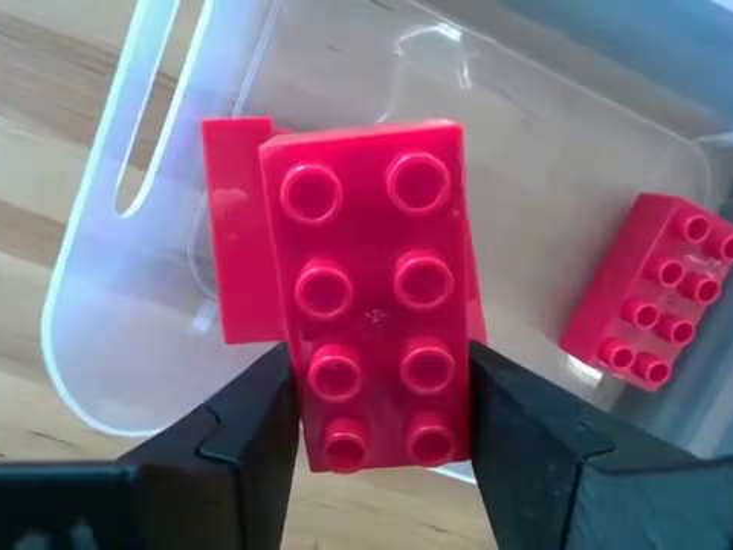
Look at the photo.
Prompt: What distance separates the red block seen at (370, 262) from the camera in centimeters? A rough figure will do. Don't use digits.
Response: eight centimetres

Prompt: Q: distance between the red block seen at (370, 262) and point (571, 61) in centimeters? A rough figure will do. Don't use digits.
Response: fourteen centimetres

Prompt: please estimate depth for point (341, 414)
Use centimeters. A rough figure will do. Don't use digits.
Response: nine centimetres

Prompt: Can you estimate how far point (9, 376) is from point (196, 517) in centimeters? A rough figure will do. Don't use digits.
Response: seventeen centimetres

